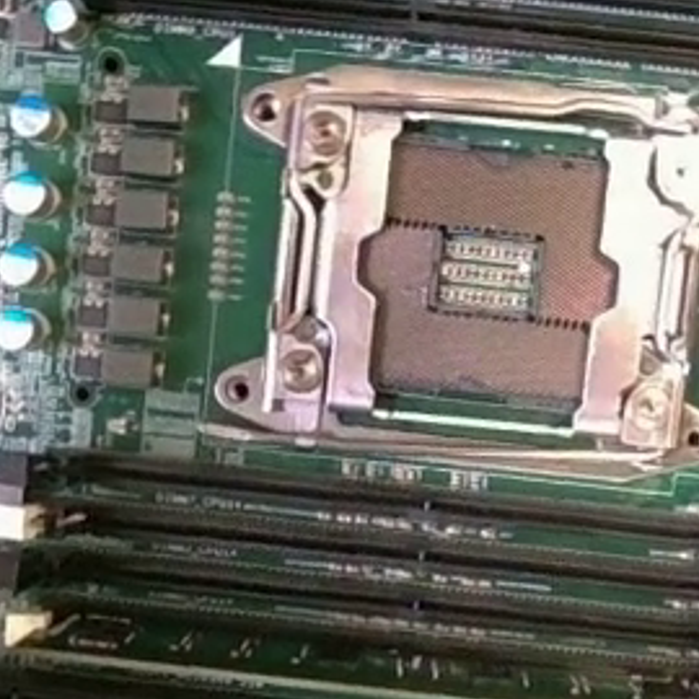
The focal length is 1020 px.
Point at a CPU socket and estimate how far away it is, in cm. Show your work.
Position in the image: (493, 244)
Opposite edges: (282, 249), (693, 293)
Size in the image = √((693 - 282)² + (293 - 249)²) = 413 px
Physical size ≈ 8.1 cm
Depth = focal length × physical size / size in the image = 1020 × 8.1 / 413 = 20.0 cm
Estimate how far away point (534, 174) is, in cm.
20.1
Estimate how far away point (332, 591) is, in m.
0.208
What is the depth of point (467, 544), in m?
0.208
